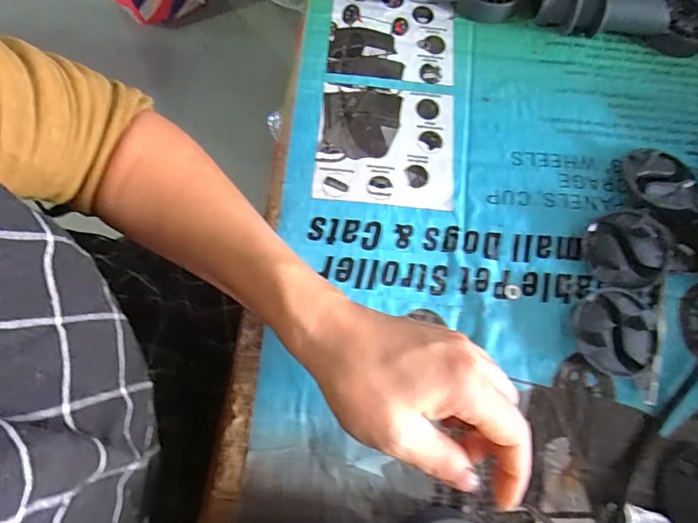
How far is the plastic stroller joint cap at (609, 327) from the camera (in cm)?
31.7
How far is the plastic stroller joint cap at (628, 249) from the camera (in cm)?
33.5
